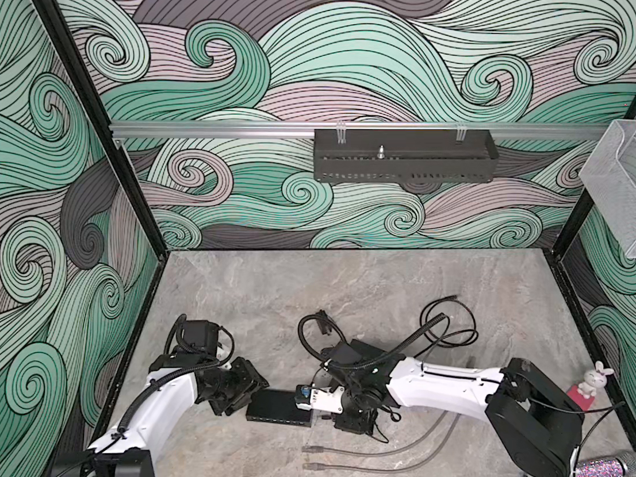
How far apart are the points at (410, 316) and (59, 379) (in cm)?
80.0
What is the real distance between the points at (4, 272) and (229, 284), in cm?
53.1
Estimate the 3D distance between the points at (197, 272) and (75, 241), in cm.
34.8
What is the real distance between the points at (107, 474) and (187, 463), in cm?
42.7
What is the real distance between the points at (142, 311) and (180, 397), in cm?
67.0
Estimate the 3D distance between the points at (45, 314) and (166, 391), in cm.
42.2
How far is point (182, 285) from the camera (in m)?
1.166
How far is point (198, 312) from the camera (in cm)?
110.2
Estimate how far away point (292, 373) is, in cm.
98.9
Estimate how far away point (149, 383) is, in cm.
57.4
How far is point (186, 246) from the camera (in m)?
1.278
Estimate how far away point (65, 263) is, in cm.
85.9
